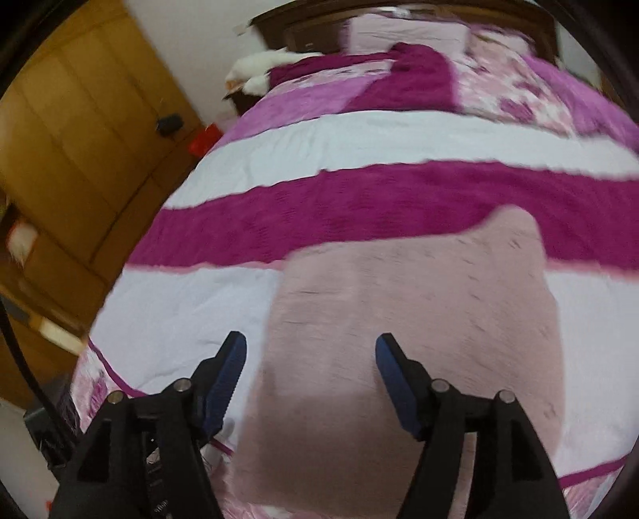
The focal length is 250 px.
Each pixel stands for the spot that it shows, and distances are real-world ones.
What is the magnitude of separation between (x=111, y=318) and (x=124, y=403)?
0.50 meters

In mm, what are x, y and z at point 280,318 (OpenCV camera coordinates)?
(-23, 39, 199)

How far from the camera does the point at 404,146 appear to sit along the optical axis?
13.41 inches

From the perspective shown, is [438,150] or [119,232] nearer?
[438,150]

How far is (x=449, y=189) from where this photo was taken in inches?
10.04

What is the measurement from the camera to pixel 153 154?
4.717 feet

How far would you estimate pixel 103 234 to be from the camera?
3.850 ft

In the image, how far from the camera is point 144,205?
1.45 m

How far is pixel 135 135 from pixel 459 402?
6.772ft

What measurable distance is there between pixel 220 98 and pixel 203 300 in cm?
208.5

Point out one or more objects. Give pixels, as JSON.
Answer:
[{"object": "sweater", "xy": [419, 339]}]

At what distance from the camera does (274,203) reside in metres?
0.38

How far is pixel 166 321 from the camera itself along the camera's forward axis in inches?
12.40

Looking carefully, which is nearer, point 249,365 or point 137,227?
point 249,365

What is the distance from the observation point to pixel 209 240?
0.39m

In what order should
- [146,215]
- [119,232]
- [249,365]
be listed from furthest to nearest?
1. [146,215]
2. [119,232]
3. [249,365]

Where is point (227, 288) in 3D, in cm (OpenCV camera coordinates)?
(-10.2, 2.1, 29.9)

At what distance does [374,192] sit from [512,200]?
0.19 m
